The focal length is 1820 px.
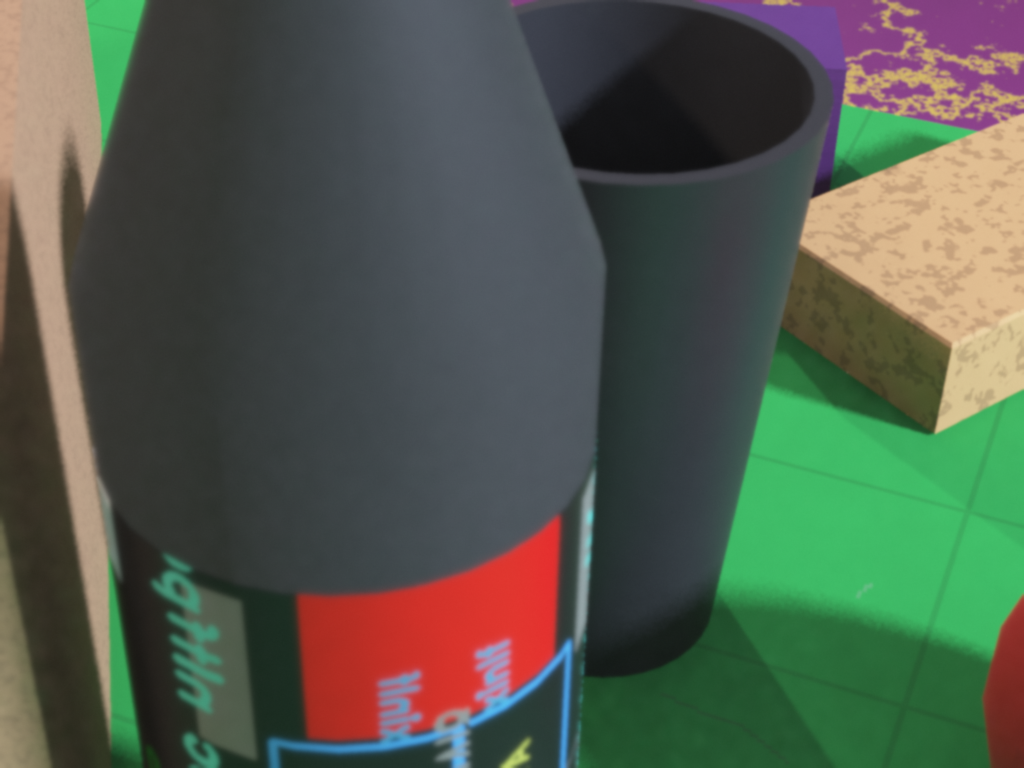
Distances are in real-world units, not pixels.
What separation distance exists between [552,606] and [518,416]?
0.109 feet

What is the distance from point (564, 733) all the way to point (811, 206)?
226 millimetres

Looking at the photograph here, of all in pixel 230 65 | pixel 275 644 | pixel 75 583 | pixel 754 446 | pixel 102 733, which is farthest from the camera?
pixel 754 446

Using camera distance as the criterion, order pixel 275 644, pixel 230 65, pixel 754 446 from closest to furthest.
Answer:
pixel 230 65
pixel 275 644
pixel 754 446

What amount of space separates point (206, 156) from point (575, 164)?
0.534ft

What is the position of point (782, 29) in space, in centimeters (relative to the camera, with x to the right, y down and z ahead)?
(7.0, -9.2, 47.5)

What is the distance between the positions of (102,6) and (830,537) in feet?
1.018

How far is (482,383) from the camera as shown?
186 millimetres

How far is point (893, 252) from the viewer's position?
1.371 feet

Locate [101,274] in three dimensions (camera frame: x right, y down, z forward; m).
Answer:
(-0.043, -0.011, 0.190)

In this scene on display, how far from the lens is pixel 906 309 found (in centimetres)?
40.0

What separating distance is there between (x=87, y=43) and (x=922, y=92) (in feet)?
5.499

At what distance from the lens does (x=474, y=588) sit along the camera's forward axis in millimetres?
201

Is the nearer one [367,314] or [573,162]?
[367,314]

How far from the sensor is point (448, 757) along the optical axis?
21.6 centimetres

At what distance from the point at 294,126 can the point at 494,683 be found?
74 millimetres

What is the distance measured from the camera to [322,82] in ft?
0.563

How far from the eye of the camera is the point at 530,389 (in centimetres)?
19.0

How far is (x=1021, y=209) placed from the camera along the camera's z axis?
17.08 inches

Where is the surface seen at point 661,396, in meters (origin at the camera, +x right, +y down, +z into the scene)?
(0.024, 0.002, 0.297)

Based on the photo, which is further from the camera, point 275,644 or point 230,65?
point 275,644

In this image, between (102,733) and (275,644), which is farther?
(102,733)

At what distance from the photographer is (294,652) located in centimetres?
20.1
